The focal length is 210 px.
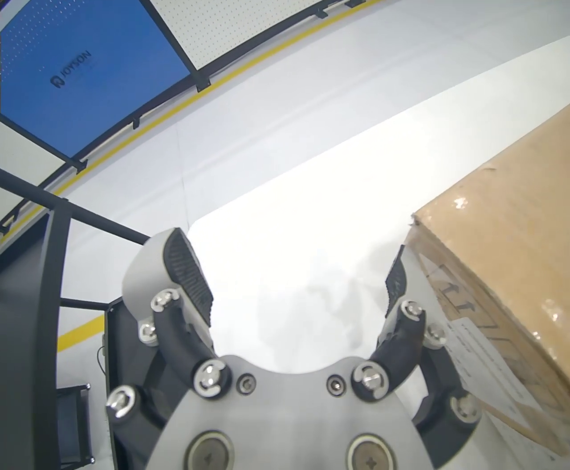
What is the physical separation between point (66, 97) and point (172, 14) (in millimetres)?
1042

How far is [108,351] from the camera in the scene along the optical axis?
0.616 metres

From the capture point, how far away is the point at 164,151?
5.358 feet

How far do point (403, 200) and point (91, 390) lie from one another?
5.425 ft

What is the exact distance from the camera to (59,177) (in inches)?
80.49

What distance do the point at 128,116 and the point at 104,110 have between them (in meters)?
0.179

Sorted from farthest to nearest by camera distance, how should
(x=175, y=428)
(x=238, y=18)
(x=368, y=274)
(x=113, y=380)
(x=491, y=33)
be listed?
1. (x=238, y=18)
2. (x=491, y=33)
3. (x=113, y=380)
4. (x=368, y=274)
5. (x=175, y=428)

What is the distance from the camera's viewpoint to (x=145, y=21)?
4.458 feet

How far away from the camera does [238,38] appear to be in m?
1.646

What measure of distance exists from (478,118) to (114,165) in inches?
95.40

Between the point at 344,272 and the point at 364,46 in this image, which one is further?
the point at 364,46

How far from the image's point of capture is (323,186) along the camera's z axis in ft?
1.023

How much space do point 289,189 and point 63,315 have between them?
1806 millimetres

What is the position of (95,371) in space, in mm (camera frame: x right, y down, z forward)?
(-1043, 730, 1052)

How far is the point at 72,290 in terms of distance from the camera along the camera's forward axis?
1.315 metres

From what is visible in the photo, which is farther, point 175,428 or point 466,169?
point 466,169

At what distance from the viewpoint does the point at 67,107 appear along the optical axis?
5.099 feet

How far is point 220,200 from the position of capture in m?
1.261

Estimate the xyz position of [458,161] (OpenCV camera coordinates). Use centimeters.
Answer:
(21.5, -9.5, 26.4)

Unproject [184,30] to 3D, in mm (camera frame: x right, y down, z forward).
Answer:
(-803, -1534, 1482)

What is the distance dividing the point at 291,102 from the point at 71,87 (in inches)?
67.52

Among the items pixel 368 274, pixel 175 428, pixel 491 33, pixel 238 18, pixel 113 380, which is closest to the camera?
pixel 175 428
